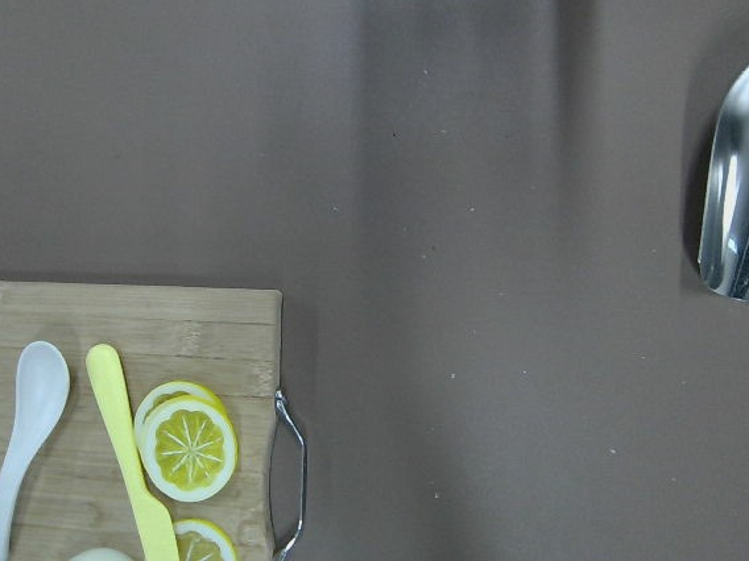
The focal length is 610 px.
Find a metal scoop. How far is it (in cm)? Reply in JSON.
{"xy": [739, 257], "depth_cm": 34.4}
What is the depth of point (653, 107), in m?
0.368
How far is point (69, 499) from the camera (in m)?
0.384
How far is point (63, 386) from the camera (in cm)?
37.2
